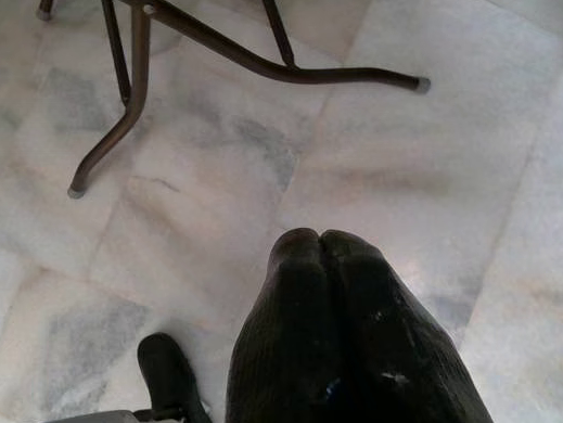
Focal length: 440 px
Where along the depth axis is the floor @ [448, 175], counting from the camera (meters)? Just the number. 0.684
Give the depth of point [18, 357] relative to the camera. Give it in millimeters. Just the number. 730
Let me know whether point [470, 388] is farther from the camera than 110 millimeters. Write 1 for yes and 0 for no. 0
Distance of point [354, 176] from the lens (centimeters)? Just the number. 70.3
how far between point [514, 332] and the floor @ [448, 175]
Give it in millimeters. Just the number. 248
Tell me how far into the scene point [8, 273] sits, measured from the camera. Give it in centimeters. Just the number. 77.2
